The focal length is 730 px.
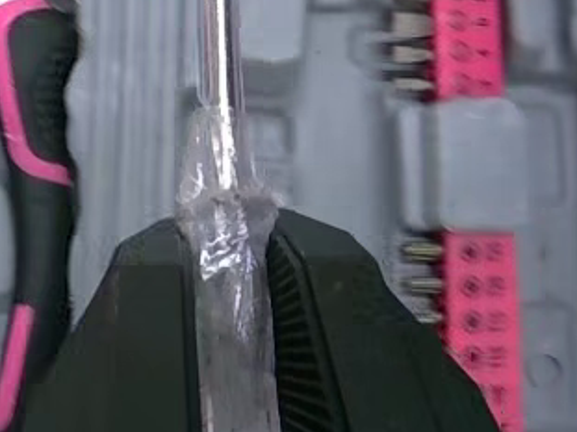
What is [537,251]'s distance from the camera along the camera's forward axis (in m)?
0.187

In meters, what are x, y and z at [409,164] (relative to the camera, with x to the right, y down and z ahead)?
(0.027, -0.012, 0.173)

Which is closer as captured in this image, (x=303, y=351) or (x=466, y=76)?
(x=303, y=351)

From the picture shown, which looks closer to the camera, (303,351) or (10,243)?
(303,351)

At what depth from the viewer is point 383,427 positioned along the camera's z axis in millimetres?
63

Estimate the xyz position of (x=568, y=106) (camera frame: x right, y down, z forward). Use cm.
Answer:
(6.9, -2.8, 19.3)

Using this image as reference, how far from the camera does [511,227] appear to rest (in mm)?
171

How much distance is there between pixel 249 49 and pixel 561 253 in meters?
0.090

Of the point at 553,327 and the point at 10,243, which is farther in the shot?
the point at 553,327

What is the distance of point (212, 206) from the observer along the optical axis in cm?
9.7

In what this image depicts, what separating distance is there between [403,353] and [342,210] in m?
0.105

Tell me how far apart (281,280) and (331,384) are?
2.1 cm

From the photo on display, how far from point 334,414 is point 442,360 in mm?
12

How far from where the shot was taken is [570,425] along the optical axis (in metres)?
0.180

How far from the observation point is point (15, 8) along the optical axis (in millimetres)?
158

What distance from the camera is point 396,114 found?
0.177 meters

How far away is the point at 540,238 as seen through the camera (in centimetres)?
18.8

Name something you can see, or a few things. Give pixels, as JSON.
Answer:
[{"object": "clear-handled screwdriver", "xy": [216, 47]}]
